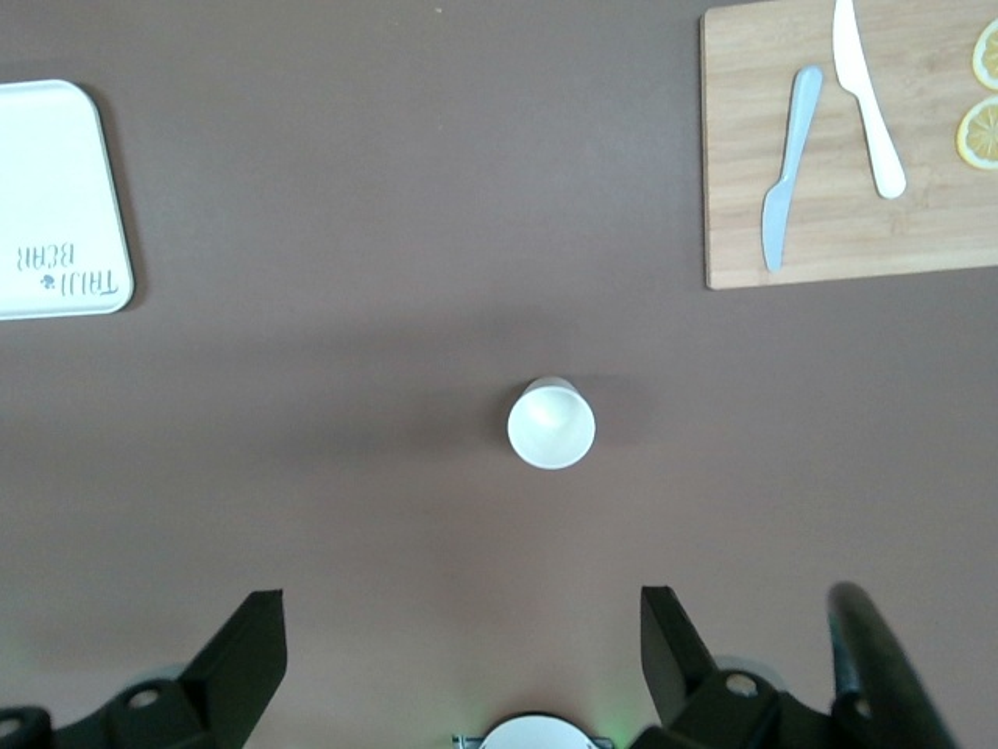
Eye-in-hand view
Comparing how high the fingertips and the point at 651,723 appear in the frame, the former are higher.
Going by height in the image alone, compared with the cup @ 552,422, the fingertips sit lower.
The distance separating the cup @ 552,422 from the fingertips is 404 mm.
